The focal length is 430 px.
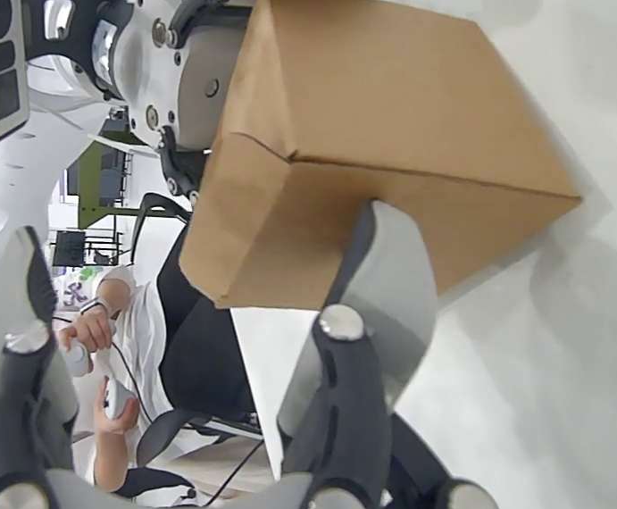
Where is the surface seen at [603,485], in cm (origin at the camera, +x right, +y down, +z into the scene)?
(7.9, 6.3, 13.4)

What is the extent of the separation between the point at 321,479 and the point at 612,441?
10.3 centimetres

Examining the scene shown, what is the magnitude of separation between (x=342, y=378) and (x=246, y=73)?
0.102 meters

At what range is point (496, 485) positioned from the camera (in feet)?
0.549

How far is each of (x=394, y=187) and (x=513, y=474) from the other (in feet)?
0.365

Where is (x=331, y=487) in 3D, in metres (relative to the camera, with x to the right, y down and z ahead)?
(0.003, 0.034, 0.066)

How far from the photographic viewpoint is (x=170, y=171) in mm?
188

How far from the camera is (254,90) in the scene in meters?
0.123

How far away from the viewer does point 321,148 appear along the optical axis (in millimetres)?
102

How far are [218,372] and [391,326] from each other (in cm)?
65.3

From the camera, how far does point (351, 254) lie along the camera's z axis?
3.88 inches

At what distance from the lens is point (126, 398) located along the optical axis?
2.662ft

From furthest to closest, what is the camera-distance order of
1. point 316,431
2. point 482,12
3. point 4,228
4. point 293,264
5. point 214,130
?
1. point 4,228
2. point 214,130
3. point 482,12
4. point 293,264
5. point 316,431

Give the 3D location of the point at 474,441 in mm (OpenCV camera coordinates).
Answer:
(60, 68, 176)

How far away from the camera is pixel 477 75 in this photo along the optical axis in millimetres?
145

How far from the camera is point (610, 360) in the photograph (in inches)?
5.19

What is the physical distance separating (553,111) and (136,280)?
968 mm

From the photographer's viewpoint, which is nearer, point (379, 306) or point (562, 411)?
point (379, 306)

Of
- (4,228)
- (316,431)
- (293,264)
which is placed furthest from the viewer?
(4,228)

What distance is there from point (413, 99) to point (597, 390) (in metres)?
0.095

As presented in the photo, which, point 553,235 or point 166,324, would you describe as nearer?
point 553,235

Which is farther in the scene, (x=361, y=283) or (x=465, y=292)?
(x=465, y=292)

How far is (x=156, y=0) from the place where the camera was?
0.162m
